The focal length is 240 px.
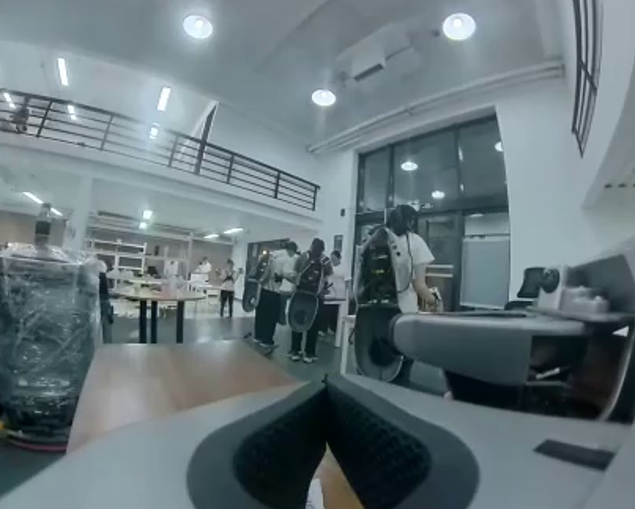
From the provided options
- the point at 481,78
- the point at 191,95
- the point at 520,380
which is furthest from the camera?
the point at 191,95

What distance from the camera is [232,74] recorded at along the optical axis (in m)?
4.293

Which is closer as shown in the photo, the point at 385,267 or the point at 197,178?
the point at 385,267

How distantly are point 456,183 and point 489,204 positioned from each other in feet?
2.680

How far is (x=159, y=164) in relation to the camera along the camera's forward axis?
3.618 m

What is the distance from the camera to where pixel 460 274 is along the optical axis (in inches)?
162.74

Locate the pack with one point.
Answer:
[317, 508]

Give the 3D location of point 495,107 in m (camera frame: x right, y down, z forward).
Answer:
(3.353, -2.829, 3.437)

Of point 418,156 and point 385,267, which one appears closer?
point 385,267

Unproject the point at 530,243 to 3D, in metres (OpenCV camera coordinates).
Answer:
(3.364, -0.202, 2.976)

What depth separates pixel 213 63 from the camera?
3.934m

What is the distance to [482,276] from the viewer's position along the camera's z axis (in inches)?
150.42

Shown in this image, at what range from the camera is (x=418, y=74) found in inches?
156.15

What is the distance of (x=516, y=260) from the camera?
122.72 inches

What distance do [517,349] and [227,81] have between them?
241.09 inches

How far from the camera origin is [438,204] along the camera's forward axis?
15.069 feet

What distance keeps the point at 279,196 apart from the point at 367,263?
16.148 feet

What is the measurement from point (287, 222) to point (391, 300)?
16.168 feet
